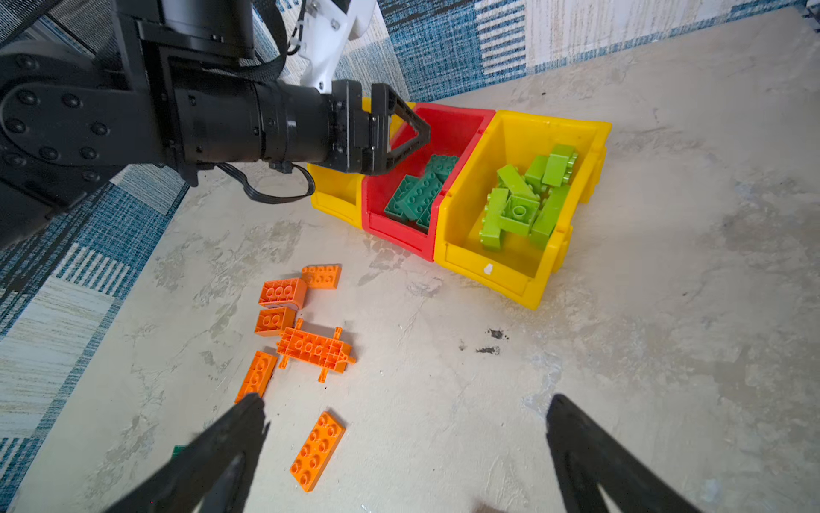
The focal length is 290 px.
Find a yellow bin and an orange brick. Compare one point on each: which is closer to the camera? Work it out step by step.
Yellow bin: pixel (519, 136), depth ≈ 34.1 cm
Orange brick: pixel (308, 465), depth ≈ 30.2 cm
Compare the depths: 30.2 < 34.1
Closer: orange brick
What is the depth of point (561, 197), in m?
0.31
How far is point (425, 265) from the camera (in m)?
0.38
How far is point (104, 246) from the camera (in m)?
0.63
